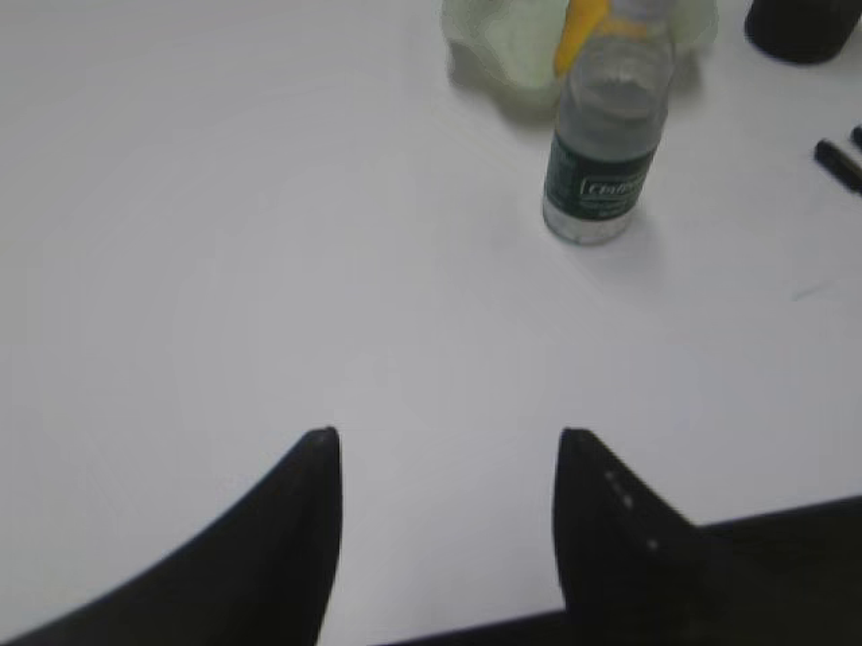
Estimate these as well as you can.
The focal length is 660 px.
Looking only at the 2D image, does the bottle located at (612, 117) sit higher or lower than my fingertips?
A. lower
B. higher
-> B.
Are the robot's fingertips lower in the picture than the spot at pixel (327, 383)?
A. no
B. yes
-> B.
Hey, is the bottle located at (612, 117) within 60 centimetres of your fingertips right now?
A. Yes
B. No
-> A.
